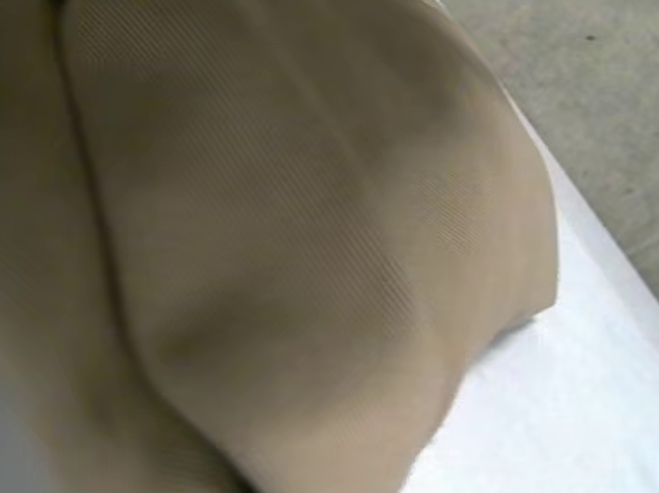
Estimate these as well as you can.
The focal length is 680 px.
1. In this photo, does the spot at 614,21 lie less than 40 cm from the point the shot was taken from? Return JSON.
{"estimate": false}
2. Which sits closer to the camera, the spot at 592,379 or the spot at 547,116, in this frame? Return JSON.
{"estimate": "spot at 592,379"}
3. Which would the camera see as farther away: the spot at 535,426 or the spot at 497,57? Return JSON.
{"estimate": "spot at 497,57"}
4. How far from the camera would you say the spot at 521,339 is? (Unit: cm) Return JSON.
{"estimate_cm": 28.8}
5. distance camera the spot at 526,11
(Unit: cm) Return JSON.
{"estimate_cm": 77.4}
